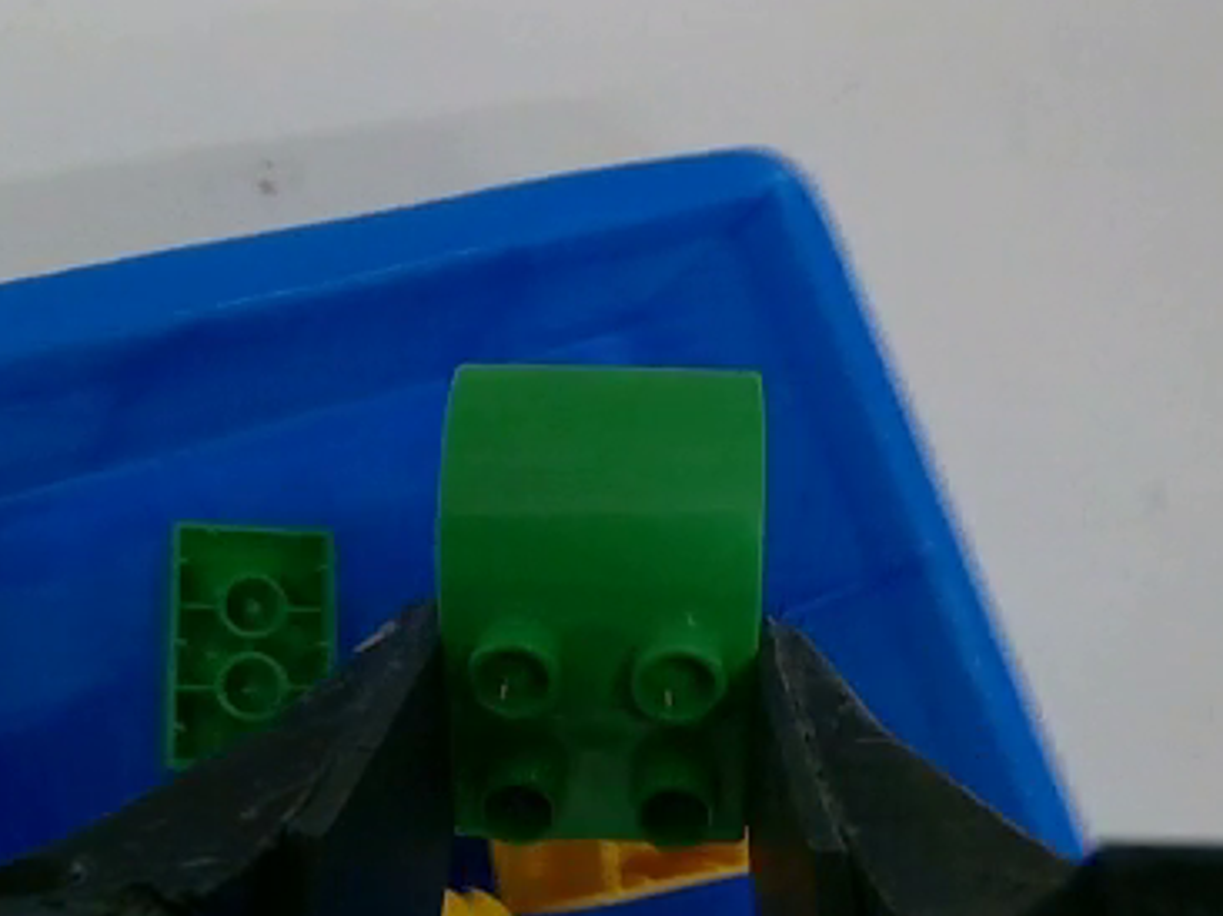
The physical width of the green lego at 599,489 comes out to 32 mm.
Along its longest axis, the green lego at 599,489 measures 49 mm.
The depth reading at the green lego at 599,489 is 129 mm.
